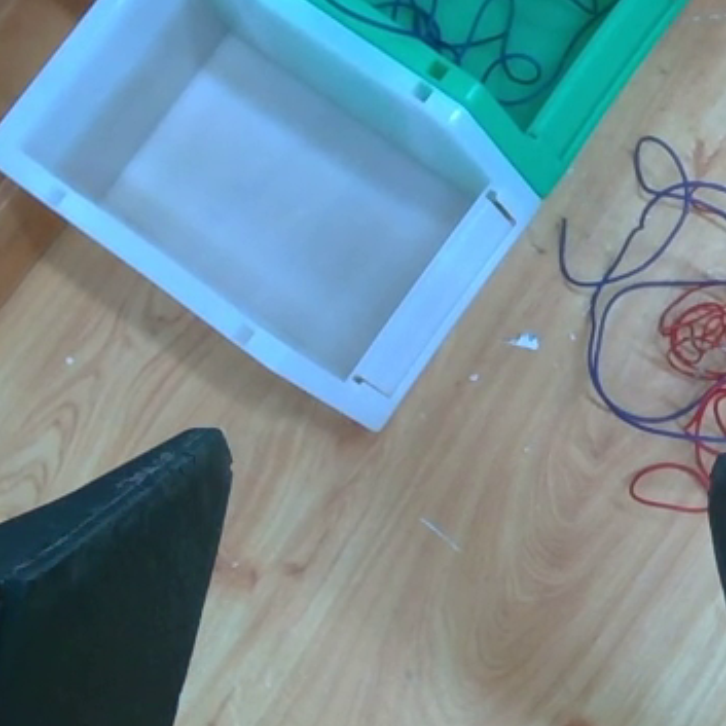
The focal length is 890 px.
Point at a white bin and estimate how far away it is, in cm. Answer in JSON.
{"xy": [221, 134], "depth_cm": 40.9}
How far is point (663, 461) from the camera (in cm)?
39.7
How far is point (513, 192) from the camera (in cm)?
36.5
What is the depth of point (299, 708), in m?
0.388
